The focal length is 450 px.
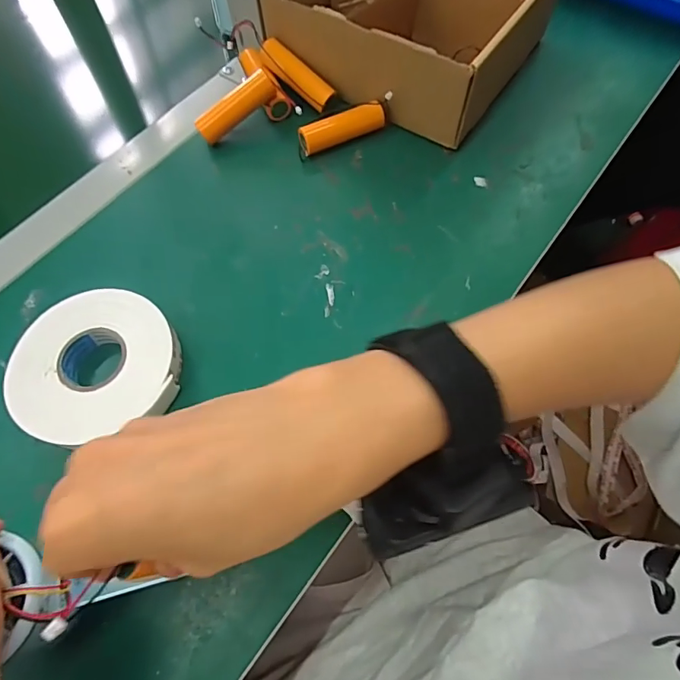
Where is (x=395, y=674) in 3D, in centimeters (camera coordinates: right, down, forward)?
(4.2, 25.1, 33.7)

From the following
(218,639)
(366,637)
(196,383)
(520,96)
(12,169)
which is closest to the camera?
(218,639)

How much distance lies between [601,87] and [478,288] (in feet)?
0.850

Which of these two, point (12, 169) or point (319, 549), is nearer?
point (319, 549)

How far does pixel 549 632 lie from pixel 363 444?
235 millimetres

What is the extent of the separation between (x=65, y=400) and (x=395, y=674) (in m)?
0.305

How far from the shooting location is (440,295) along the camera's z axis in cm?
32.1

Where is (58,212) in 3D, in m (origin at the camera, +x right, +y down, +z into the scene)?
(-0.228, -0.103, 0.363)

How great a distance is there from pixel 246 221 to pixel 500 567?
0.360 metres

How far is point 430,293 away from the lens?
1.055 feet

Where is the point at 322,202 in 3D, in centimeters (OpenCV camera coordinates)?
(-1.4, -11.0, 35.8)

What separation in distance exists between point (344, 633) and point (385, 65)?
45.5 cm

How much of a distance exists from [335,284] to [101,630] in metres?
0.247

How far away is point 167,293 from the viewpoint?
0.328 m

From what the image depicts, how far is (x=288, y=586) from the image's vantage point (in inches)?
9.69

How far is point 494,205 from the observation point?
352mm

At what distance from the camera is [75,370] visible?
0.978 feet

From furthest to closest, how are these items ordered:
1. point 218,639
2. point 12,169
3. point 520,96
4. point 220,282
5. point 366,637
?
point 12,169, point 520,96, point 366,637, point 220,282, point 218,639

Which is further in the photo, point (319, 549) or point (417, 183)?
point (417, 183)

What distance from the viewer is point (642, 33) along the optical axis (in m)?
0.443

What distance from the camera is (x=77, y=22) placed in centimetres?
57.6

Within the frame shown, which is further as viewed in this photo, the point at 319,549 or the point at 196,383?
the point at 196,383

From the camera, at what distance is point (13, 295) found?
1.062 ft
